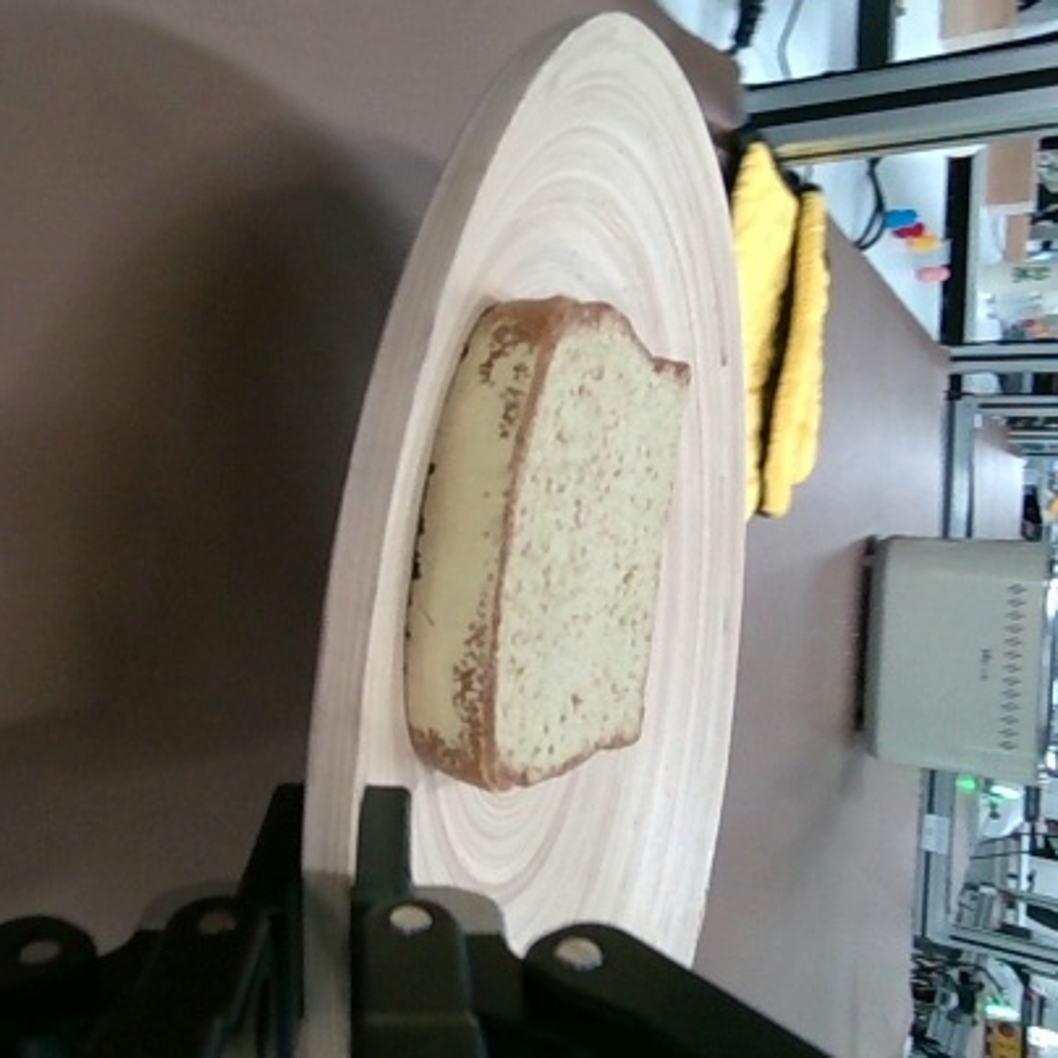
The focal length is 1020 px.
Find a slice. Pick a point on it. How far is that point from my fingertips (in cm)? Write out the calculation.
Where the fingertips would meet: pixel (337, 884), depth ≈ 16.4 cm
Slice: pixel (546, 501), depth ≈ 21.8 cm
Ahead = object depth − fingertip depth = 21.8 − 16.4 = 5.4 cm
Right of the fingertips ≈ 4.1 cm
Down from the fingertips ≈ -6.2 cm
Straight-line distance = √(ahead² + right² + down²) = √(5.4² + 4.1² + (-6.2)²) = 9.2 cm
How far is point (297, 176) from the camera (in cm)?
28.3
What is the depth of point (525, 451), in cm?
20.6
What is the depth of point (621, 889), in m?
0.32
